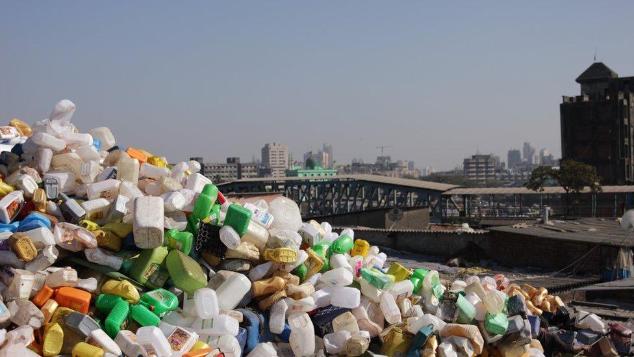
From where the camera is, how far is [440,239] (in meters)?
17.8

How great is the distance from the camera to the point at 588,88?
2324 inches

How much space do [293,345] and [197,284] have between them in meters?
0.95

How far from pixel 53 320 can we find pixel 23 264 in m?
0.57

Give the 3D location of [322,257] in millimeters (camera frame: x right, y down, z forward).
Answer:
(53, 754, 6590)

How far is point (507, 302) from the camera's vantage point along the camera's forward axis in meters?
6.66

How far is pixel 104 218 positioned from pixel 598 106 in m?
52.9

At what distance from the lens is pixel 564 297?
31.6 feet

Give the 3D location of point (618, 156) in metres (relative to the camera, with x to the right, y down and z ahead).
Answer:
(22.78, -1.67, 52.28)

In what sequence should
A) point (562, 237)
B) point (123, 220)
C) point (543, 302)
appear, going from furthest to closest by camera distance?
point (562, 237) > point (543, 302) > point (123, 220)

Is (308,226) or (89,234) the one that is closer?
(89,234)

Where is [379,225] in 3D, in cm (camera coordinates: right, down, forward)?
(217, 163, 2417)

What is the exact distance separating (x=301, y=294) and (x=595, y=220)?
56.7 feet

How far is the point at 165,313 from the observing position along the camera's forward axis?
5.50 m

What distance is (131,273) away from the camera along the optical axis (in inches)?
225

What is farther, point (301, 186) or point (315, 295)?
point (301, 186)

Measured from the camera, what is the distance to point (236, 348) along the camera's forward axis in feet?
17.5

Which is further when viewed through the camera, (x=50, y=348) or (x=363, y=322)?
(x=363, y=322)

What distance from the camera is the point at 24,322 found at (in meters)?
5.06

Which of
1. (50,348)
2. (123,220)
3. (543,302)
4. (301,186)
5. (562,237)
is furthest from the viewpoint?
(301,186)

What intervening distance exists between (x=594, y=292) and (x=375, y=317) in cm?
464

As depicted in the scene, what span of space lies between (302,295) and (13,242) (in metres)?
2.37

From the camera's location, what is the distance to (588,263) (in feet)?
49.9
